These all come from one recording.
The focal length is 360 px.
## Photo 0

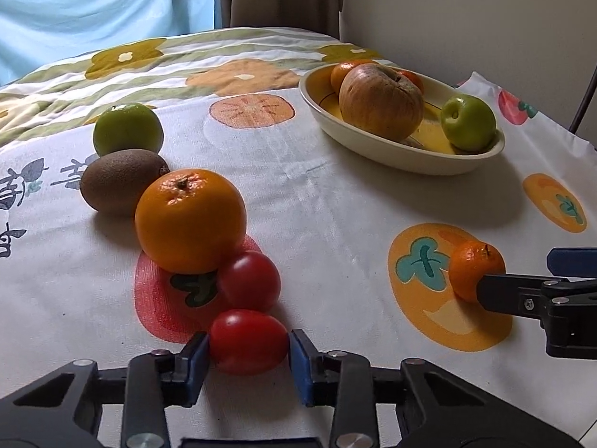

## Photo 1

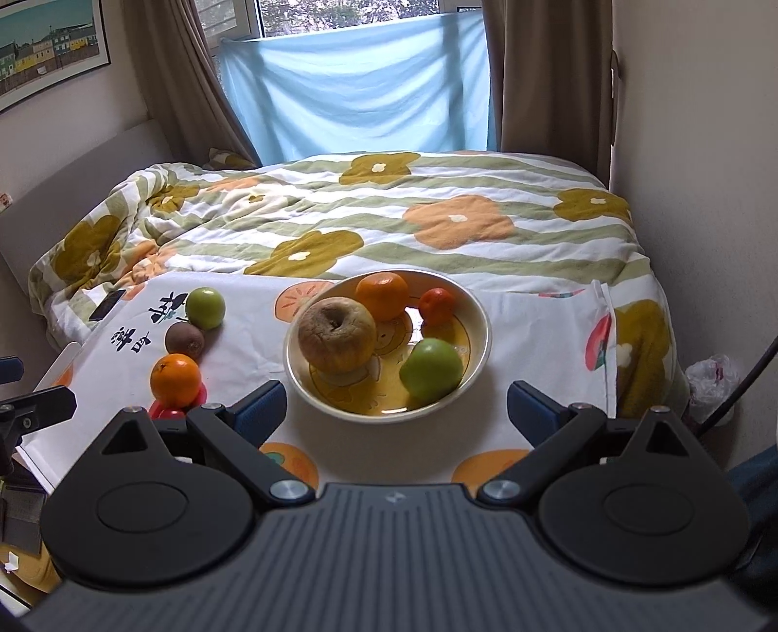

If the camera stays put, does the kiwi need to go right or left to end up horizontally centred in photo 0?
right

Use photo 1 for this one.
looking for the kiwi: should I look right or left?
left

